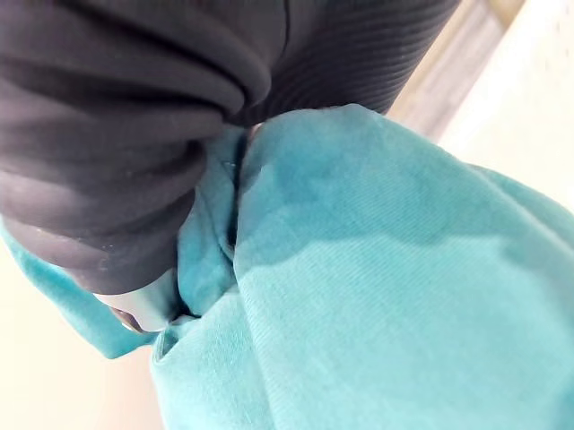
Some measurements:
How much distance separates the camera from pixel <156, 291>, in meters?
About 0.075 m.
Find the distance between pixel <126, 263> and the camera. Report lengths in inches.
About 2.6 in.
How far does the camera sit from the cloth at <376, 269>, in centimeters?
About 7.0 cm.
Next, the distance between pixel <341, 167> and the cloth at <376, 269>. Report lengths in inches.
About 1.1 in.
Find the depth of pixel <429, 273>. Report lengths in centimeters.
About 7.1 cm.
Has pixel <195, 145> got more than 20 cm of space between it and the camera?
No.
